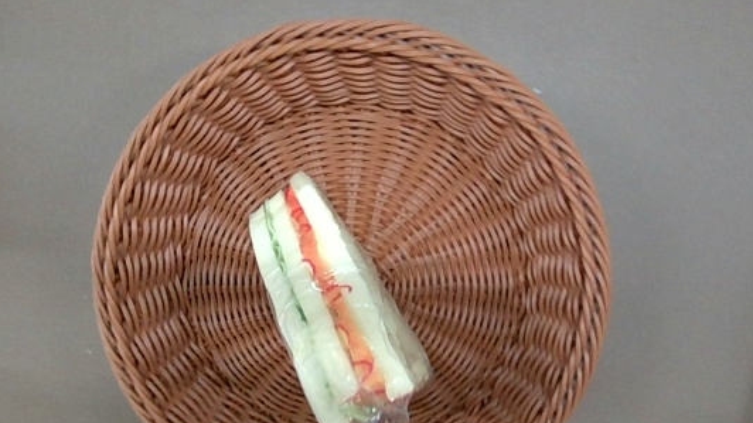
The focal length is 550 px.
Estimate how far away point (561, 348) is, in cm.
31.8
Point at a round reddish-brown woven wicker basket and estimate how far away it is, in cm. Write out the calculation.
Position in the image: (514, 195)
Endpoints: (94, 275), (609, 275)
Apparent span = 609 - 94 = 515 px
Physical span ≈ 28.8 cm
Distance = focal length · physical span / apparent span = 550 · 28.8 / 515 = 30.8 cm
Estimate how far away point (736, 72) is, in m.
0.33
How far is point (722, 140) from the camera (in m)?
0.34
